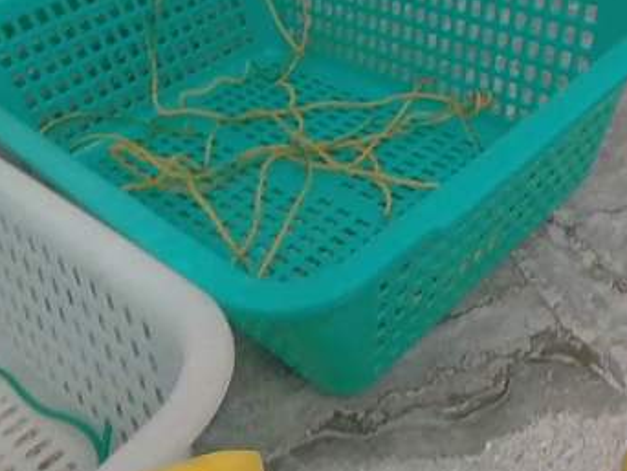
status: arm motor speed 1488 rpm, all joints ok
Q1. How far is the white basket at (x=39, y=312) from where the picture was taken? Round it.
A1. I'd say 0.31 m.

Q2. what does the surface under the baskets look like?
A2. grey and stone-like with dark, crack-like veins

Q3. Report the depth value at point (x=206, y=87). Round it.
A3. Approximately 0.53 m.

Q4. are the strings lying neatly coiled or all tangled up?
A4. they're loosely tangled and spread out in a messy pile.

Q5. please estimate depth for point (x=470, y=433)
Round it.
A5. Somewhere near 0.29 m.

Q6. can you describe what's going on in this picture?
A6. a teal plastic basket with holes in it sits on a grey stone-look surface, with a tangle of yellowish strings inside. next to it is part of a white basket holding a green cord. a bit of something yellow pokes in at the bottom edge.

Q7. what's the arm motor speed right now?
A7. the arm motor speed is 1488 rpm.

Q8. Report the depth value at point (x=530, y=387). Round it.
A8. 0.29 m.

